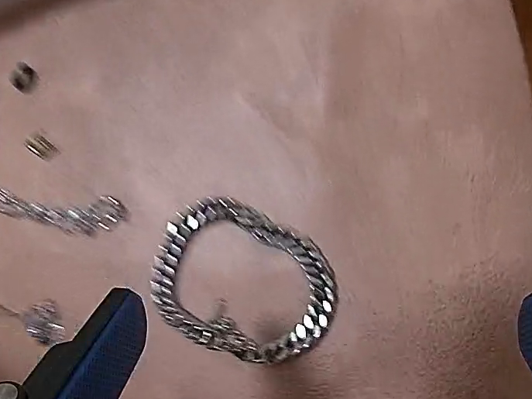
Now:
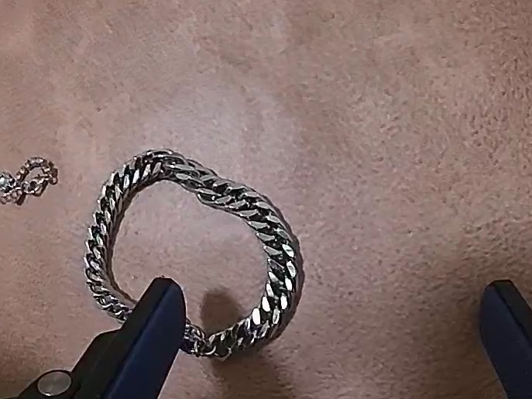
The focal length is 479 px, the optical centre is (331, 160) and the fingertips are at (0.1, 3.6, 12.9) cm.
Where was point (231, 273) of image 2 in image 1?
[281, 296]
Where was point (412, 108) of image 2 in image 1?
[425, 168]
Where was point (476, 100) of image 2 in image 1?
[476, 162]
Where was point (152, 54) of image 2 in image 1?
[210, 114]
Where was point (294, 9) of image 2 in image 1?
[331, 81]
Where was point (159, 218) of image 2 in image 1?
[220, 252]
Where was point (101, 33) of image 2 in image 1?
[162, 92]
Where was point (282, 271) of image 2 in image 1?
[321, 296]
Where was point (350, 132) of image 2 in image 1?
[376, 186]
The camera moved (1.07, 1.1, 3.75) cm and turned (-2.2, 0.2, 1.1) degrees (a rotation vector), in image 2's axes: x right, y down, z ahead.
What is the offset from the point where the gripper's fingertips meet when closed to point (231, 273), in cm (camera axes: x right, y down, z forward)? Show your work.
In image 1: (281, 296)
Lens distortion: small
Corrected for the turn = (281, 296) rotated by (2.2, -0.2, -1.1) degrees = (282, 277)
Shift in x = 282 - 231 = 51 px
Pixels from centre = 282 - 331 = -49 px
Depth = (focal length * move right - pixels from centre * move ahead) / shift = (479 * 1.07 - (-49) * 3.75) / 51 = (512.53 - (-183.75)) / 51 = 696.28 / 51 = 13.7 cm
Right of the camera ~ -3.0 cm
Down from the camera ~ 3.3 cm
From the fingertips = (right, down, depth) - fingertips = (-3.0, 3.3, 13.7) - (0.1, 3.6, 12.9) = (-3.1, -0.3, 0.8) cm
Is that point where the fingertips would close? maybe
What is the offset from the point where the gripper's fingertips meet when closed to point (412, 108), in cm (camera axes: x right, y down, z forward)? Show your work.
In image 1: (425, 168)
Lens distortion: small
Corrected for the turn = (425, 168) rotated by (2.2, -0.2, -1.1) degrees = (423, 148)
Shift in y = 148 - 108 = 40 px
Pixels from centre = 148 - 160 = -12 px
Depth = (focal length * move down - pixels from centre * move ahead) / shift = (479 * 1.1 - (-12) * 3.75) / 40 = (526.9 - (-45)) / 40 = 571.9 / 40 = 14.3 cm
Right of the camera = (x - centre x) * depth / focal length = (412 - 331) * 14.3 / 479 = 2.4 cm
Down from the camera = (y - centre y) * depth / focal length = (108 - 160) * 14.3 / 479 = -1.6 cm
From the fingertips = (right, down, depth) - fingertips = (2.4, -1.6, 14.3) - (0.1, 3.6, 12.9) = (2.3, -5.2, 1.4) cm
Is that point where the fingertips would close? no
